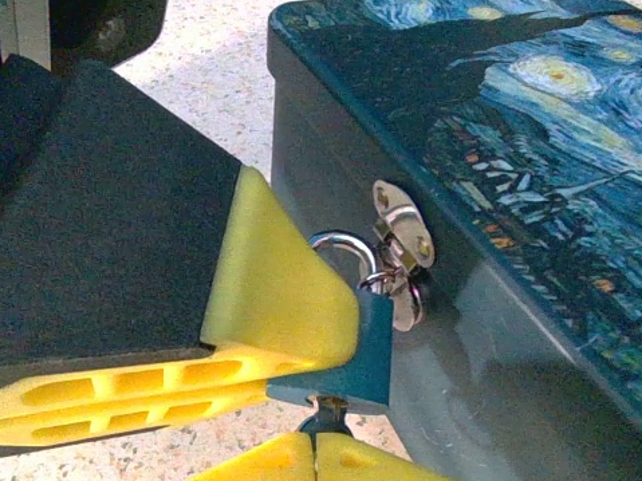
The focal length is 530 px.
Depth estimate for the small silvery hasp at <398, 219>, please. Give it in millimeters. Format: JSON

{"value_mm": 120}

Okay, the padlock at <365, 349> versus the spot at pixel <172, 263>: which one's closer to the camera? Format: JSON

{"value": "spot at pixel <172, 263>"}

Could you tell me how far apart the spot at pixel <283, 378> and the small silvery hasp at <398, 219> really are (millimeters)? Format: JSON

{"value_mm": 46}

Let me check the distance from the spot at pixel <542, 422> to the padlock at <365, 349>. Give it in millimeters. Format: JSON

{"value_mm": 38}

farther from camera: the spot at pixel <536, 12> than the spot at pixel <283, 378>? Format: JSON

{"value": true}

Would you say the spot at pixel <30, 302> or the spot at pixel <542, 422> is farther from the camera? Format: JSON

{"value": "spot at pixel <542, 422>"}

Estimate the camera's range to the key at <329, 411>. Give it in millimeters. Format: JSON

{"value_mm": 99}

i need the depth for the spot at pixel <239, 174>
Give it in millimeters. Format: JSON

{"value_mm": 92}

